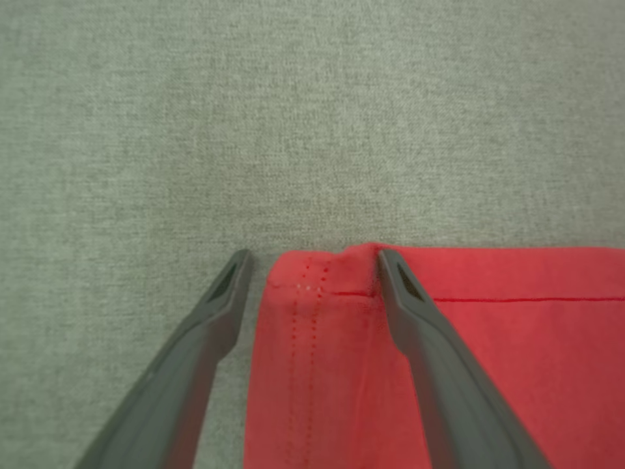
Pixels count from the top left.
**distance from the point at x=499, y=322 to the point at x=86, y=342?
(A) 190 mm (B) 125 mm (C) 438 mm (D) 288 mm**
(B)

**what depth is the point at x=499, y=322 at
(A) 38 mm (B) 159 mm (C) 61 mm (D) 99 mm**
(D)

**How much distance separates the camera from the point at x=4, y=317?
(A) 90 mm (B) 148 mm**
(A)

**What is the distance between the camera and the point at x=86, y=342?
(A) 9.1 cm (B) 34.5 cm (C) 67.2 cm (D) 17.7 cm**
(A)

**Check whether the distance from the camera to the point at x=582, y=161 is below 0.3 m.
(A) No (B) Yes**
(B)

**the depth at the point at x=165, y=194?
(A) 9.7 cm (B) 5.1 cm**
(A)

